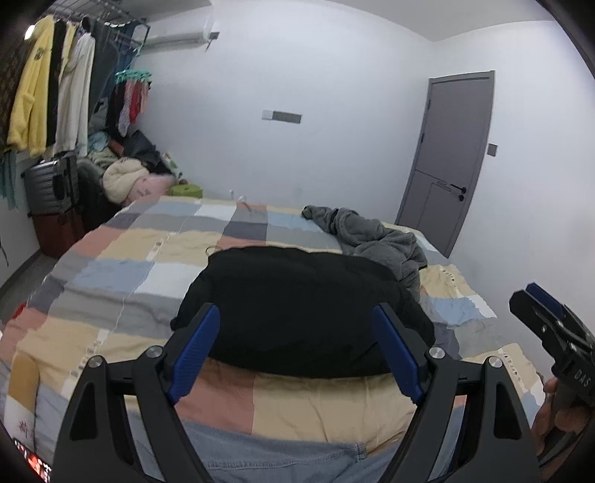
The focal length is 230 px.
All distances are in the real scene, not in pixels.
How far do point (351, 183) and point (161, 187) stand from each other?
1723 mm

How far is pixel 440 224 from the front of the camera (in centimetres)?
165.1

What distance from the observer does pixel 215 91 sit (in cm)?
157.5

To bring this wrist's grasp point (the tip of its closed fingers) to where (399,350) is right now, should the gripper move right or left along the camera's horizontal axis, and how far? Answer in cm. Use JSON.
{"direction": "right", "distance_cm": 4.3}

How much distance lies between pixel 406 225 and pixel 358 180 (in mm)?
676

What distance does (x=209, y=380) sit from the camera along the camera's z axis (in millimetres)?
372

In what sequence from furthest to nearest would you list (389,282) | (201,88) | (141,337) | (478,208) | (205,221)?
(201,88), (478,208), (205,221), (389,282), (141,337)

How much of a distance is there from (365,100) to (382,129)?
0.326 m

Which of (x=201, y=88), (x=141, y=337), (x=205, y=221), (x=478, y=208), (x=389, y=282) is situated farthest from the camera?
(x=201, y=88)

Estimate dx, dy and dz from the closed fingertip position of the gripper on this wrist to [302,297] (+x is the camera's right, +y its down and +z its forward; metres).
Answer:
(0.013, 0.059, 0.277)

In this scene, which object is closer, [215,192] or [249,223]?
[249,223]

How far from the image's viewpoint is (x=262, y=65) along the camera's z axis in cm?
151.4

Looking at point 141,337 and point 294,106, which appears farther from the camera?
point 294,106

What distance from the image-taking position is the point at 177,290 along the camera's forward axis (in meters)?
0.552

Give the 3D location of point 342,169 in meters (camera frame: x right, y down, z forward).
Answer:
(0.446, -0.726, 2.052)

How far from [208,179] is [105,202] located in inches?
38.49

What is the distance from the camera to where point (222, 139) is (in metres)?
1.799

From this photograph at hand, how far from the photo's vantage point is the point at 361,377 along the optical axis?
1.412 feet

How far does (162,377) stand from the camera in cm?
6.3

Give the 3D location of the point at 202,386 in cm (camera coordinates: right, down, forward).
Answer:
(-17.8, 26.9, 35.3)

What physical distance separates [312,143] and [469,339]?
1.889 m

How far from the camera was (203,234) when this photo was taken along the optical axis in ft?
2.764

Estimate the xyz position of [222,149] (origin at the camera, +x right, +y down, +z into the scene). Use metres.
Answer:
(-0.647, -0.856, 1.844)

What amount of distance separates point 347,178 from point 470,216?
46.80 inches

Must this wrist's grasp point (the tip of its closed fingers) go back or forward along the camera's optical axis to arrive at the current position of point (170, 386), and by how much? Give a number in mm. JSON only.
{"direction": "back", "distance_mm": 71}

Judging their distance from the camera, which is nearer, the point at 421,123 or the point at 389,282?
the point at 389,282

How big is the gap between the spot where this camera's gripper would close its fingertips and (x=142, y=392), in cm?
9.5
